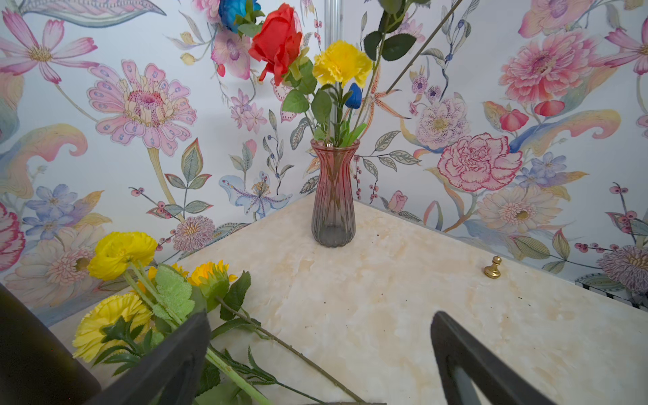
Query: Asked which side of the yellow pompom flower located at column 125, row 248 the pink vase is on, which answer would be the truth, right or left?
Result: Right.
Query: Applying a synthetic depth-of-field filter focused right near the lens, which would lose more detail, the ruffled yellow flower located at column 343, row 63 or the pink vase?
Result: The pink vase.
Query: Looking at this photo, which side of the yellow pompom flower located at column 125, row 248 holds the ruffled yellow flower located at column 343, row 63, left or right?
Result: Right.
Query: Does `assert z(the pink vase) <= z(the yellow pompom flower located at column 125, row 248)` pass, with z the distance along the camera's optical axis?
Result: No.
